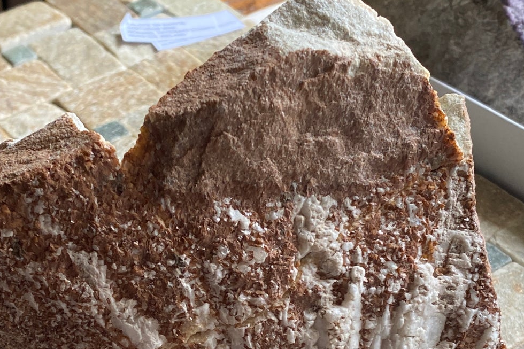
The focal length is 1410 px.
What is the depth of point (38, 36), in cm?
80.6
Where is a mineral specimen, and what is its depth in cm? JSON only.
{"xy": [204, 293], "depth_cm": 47.7}
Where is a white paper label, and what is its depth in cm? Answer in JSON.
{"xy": [177, 29], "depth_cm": 80.7}
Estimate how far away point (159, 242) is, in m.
0.468
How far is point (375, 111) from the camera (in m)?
0.481
